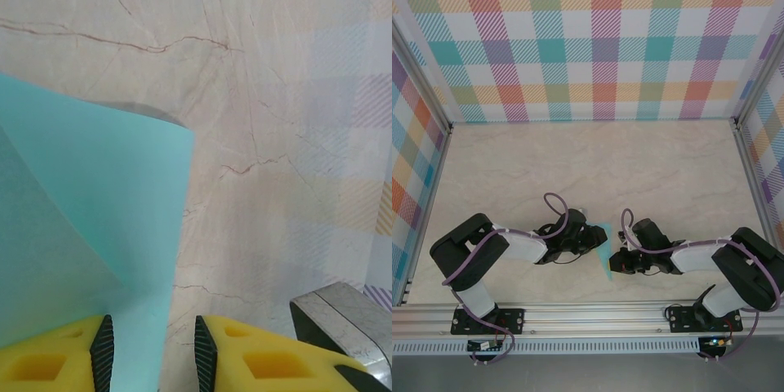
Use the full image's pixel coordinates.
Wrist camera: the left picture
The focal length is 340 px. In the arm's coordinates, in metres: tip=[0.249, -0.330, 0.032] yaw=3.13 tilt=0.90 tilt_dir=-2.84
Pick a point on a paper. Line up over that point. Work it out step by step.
Paper: at (71, 196)
Spot straight below the gripper: (109, 312)
Gap right in the image ≈ -0.012 m
Gap up in the image ≈ 0.039 m
Image right, in the arm's axes = (cos(yaw), sin(yaw)) = (cos(3.13), sin(3.13)) = (-1.000, 0.012)
Image up, in the arm's axes = (-sin(yaw), cos(yaw)) = (-0.012, -1.000)
Move = gap right × image right + gap up × image up = -0.012 × (-1.000, 0.012) + 0.039 × (-0.012, -1.000) = (0.012, -0.039) m
New position = tip + move = (0.249, -0.330) + (0.012, -0.039) = (0.261, -0.369) m
Distance to move = √(0.012² + (-0.039)²) = 0.041 m
Lined up before the move (within 0.02 m)? 0.041 ≥ 0.02, so no
